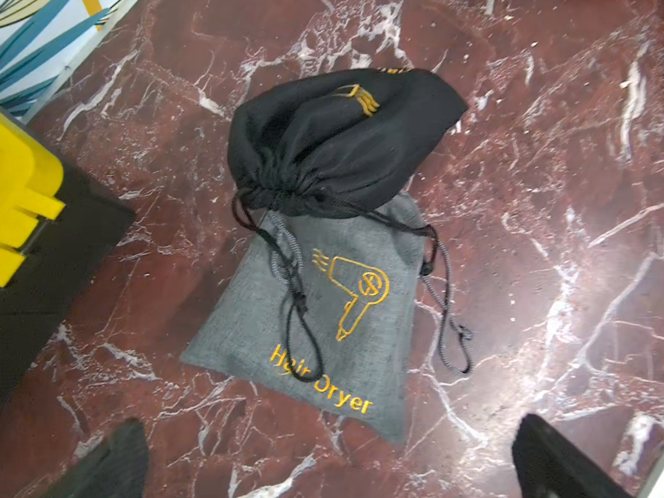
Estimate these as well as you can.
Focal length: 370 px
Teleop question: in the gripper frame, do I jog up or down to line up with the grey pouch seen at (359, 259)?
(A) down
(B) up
(A)
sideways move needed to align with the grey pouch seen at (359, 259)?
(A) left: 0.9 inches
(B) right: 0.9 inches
(B)
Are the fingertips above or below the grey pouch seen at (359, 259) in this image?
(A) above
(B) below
(B)
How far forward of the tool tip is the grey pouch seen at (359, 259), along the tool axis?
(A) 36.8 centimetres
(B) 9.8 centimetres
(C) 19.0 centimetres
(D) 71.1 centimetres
(C)
